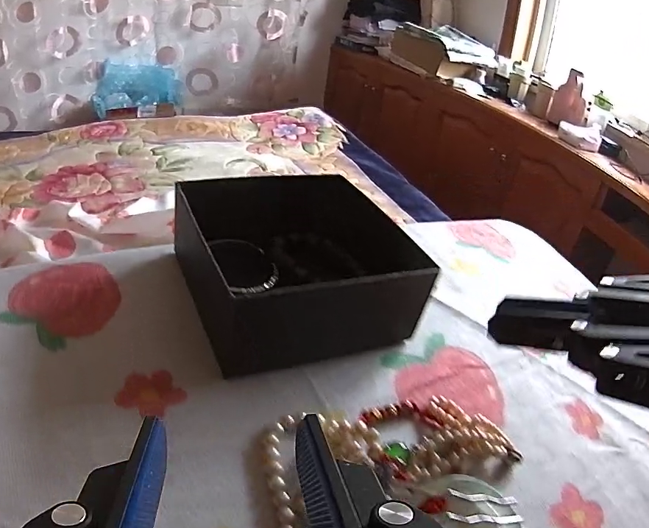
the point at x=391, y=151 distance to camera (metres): 1.964
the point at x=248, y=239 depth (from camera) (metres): 0.325
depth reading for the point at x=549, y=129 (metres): 1.411
